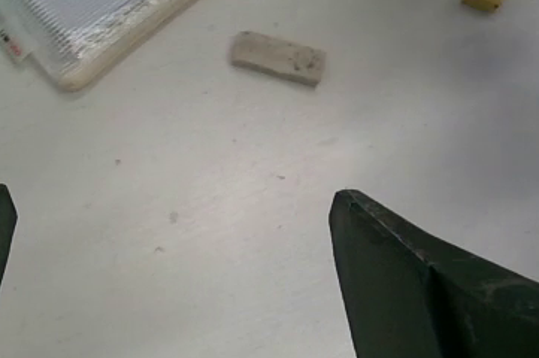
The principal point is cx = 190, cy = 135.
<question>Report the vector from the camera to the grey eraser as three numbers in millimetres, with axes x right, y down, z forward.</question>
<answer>52, -45, 352</answer>
